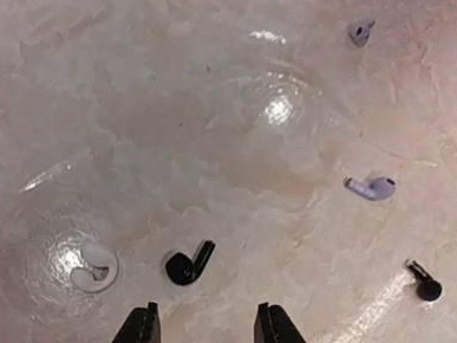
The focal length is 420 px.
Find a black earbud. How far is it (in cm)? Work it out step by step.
Pixel: (183, 270)
Opposite edges: (167, 275), (209, 257)
Size in the image = √((209 − 167)² + (275 − 257)²) = 46 px
Actual size ≈ 2.5 cm
Distance = focal length × actual size ÷ size in the image = 420 × 2.5 ÷ 46 = 22.8 cm
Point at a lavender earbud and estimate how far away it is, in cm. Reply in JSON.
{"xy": [380, 189], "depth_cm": 25.1}
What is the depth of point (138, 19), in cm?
28.9
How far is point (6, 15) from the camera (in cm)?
27.5
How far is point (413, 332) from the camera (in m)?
0.217
